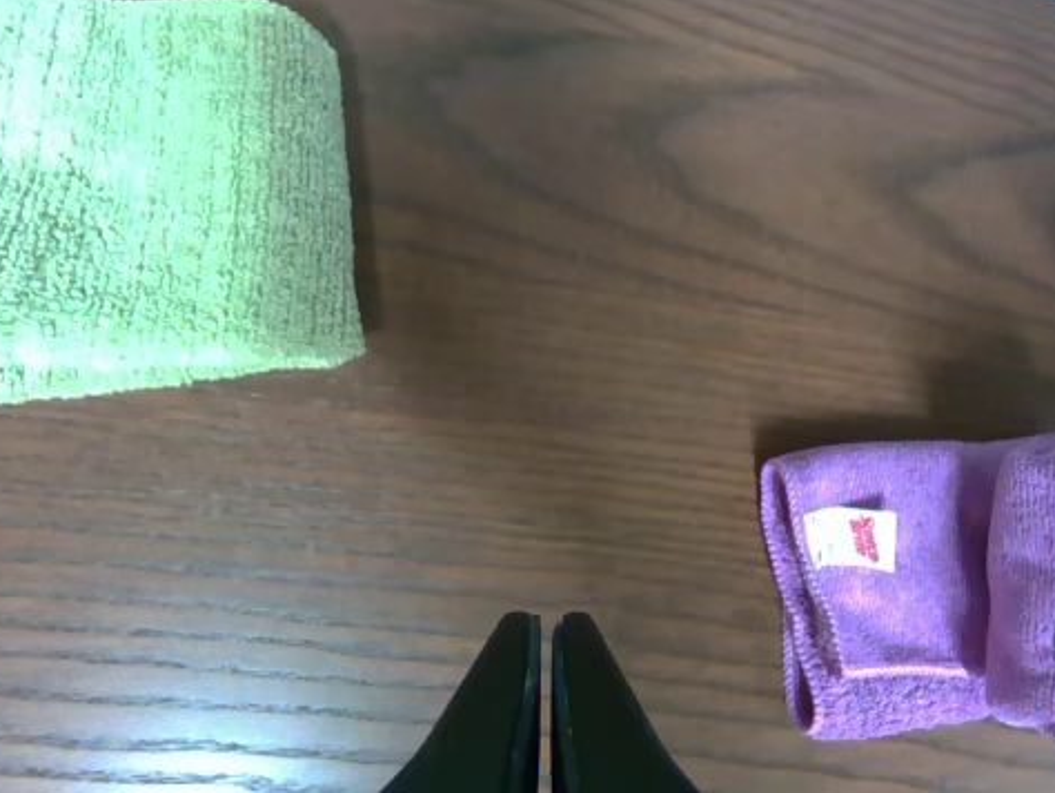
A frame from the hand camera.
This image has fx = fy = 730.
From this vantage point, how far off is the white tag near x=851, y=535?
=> Somewhere near 25.3 centimeters.
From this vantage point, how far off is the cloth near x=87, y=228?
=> Somewhere near 18.6 centimeters.
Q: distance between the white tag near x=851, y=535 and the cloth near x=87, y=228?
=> Straight line: 25.3 centimeters.
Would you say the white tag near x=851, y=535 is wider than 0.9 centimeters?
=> Yes
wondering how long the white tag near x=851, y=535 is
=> About 3.1 centimeters, I think.
